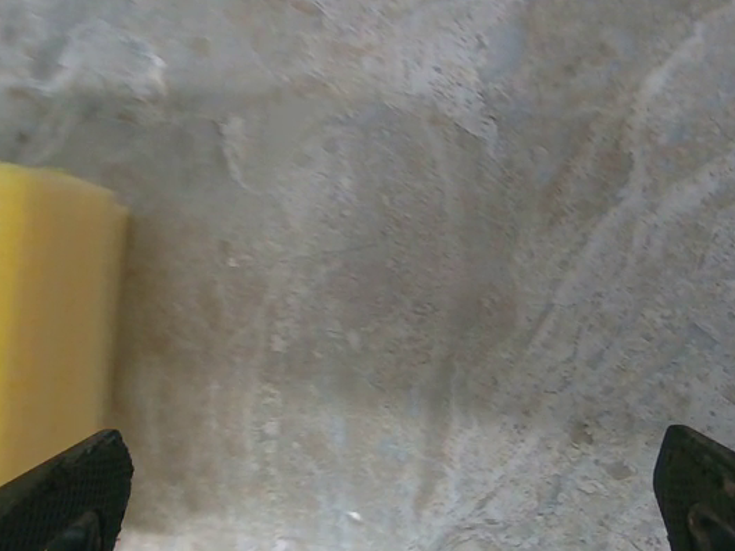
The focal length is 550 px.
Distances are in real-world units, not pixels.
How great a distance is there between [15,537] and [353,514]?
104 millimetres

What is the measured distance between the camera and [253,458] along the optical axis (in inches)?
6.50

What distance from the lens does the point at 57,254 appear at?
0.406 ft

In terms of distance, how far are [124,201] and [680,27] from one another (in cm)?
18.1

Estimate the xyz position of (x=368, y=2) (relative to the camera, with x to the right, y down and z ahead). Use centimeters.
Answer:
(0.0, -8.8, 17.2)

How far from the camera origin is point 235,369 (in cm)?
16.9

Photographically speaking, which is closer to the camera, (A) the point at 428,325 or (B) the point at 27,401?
(B) the point at 27,401

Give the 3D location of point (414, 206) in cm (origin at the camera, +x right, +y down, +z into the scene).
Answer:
(1.4, -2.1, 16.3)

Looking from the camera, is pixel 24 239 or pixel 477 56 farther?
pixel 477 56

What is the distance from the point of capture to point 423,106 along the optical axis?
16.5cm

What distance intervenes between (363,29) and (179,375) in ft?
0.41

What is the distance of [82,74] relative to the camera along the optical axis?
18.9 centimetres

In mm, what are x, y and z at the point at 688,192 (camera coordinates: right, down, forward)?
(90, -23, 149)

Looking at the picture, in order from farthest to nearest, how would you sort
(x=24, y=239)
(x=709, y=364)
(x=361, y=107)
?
(x=361, y=107) > (x=709, y=364) > (x=24, y=239)

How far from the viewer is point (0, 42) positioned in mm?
197

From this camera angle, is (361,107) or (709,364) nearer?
(709,364)

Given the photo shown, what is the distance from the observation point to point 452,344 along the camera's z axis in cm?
15.7

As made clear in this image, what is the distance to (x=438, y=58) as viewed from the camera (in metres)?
0.17

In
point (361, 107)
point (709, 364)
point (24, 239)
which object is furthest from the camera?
point (361, 107)

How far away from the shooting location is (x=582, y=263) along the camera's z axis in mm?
152

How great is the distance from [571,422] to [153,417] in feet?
0.41

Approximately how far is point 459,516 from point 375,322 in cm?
5.9

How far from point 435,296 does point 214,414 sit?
77 millimetres
